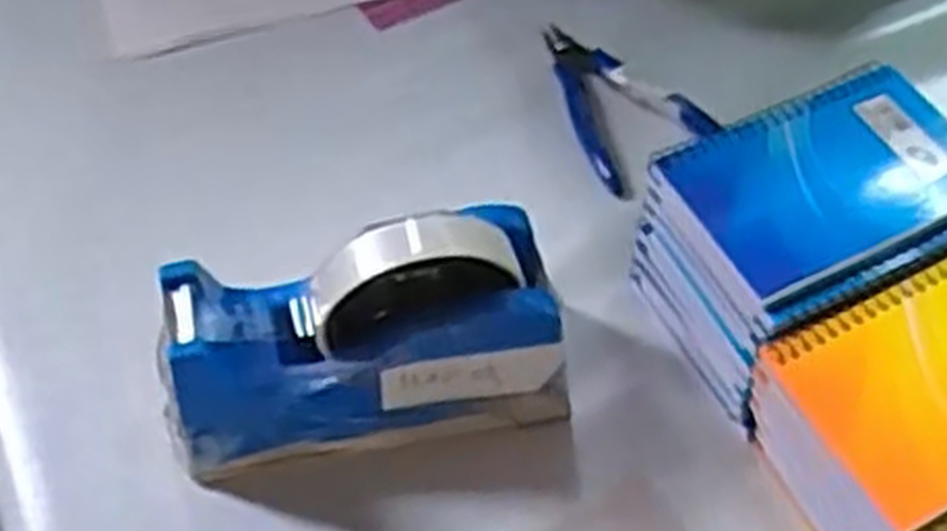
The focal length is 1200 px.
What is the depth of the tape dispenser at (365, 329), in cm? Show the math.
Opposite edges: (159, 375), (558, 299)
True size across the view ≈ 16.5 cm
Size in pixels = sqrt((558 - 159)^2 + (375 - 299)^2) = 406 px
Distance = focal length * true size / size in pixels = 1200 * 16.5 / 406 = 48.8 cm
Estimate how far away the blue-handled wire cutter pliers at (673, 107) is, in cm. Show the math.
Opposite edges: (543, 31), (719, 132)
True size across the view ≈ 10.7 cm
Size in pixels = sqrt((719 - 543)^2 + (132 - 31)^2) = 203 px
Distance = focal length * true size / size in pixels = 1200 * 10.7 / 203 = 63.3 cm
